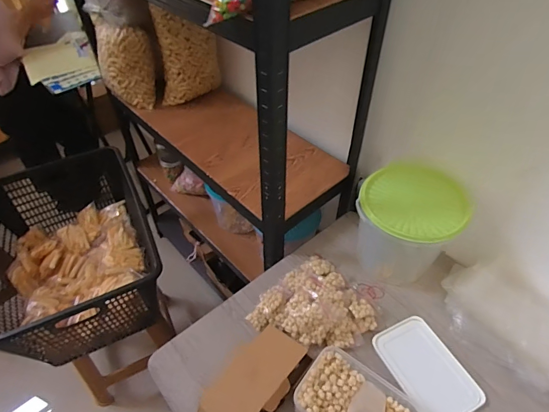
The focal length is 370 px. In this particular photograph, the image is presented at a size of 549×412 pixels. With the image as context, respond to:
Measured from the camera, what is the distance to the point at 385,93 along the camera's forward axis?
2.663 ft

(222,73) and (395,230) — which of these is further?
(222,73)

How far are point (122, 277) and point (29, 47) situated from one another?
41.71 inches

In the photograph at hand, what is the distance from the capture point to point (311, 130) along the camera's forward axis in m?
1.044

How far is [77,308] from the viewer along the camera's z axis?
804 millimetres

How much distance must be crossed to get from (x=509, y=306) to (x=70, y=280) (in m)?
1.120

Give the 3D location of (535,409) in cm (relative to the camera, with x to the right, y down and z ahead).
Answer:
(45.8, 35.8, 66.4)

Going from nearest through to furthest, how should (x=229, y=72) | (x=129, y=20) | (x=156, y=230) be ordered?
(x=129, y=20) → (x=229, y=72) → (x=156, y=230)

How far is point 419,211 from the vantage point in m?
0.747

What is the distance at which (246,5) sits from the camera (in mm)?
528

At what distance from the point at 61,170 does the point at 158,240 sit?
29.65 inches

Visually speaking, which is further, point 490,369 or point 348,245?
point 348,245

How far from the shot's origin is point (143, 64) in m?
1.129

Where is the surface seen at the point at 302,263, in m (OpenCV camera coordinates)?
(0.066, 0.139, 0.885)

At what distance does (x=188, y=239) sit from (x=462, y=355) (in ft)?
3.868

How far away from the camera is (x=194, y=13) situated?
632 mm

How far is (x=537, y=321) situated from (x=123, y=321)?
3.035 feet

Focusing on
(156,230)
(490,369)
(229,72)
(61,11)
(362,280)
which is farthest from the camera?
(61,11)

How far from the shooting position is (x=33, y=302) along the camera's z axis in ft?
3.268

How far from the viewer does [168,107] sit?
122.4 cm

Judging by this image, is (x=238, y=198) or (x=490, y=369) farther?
(x=238, y=198)

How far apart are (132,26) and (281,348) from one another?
96.2 cm

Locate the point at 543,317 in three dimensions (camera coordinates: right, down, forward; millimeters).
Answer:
(510, 211, 717)
